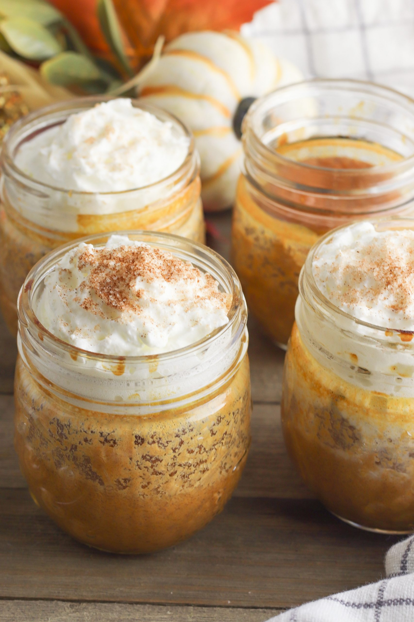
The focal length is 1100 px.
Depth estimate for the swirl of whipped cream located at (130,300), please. That's 35.5 centimetres.
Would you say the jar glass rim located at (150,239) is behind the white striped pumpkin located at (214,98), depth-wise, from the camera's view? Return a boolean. False
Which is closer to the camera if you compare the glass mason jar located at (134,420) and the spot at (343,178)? The glass mason jar located at (134,420).
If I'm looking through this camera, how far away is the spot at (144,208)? Estimated at 42.8 centimetres.
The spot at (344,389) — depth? It's 37.2 centimetres away.
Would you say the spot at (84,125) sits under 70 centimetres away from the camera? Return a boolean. True
